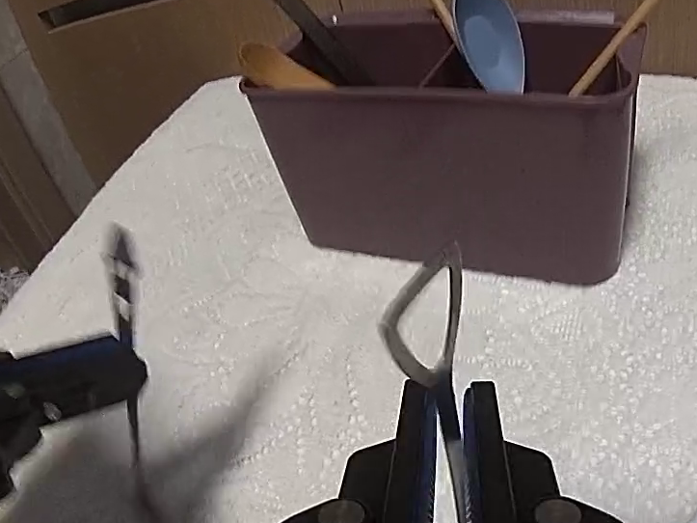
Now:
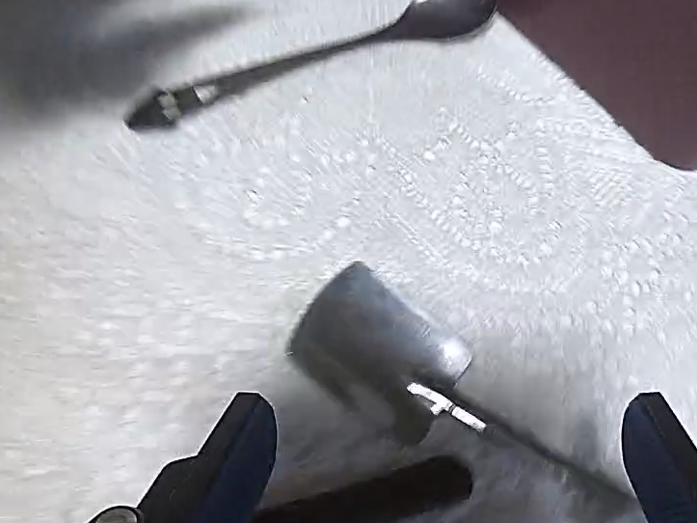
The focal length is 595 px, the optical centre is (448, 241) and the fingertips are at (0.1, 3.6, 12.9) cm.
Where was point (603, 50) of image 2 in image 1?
[509, 245]
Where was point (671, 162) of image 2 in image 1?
[596, 281]
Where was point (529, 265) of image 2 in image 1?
[552, 408]
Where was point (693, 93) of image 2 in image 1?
[577, 236]
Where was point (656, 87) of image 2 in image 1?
[554, 248]
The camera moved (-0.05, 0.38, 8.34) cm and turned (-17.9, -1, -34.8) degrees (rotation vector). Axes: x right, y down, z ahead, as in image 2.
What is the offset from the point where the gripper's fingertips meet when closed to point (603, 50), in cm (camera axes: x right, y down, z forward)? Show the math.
Match in image 1: (509, 245)
Lens distortion: too large to triangulate
Estimated depth ≈ 18.8 cm
Right of the camera ≈ 5.2 cm
Down from the camera ≈ -6.4 cm
Offset = (right, down, depth) - fingertips = (5.2, -6.4, 18.8) - (0.1, 3.6, 12.9) = (5.1, -10.0, 5.9) cm
Between the fingers? no
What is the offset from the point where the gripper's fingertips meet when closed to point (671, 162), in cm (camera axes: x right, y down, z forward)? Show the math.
Match in image 1: (596, 281)
Lens distortion: too large to triangulate
Estimated depth ≈ 19.4 cm
Right of the camera ≈ 7.7 cm
Down from the camera ≈ -2.7 cm
Offset = (right, down, depth) - fingertips = (7.7, -2.7, 19.4) - (0.1, 3.6, 12.9) = (7.6, -6.3, 6.5) cm
Between the fingers? no
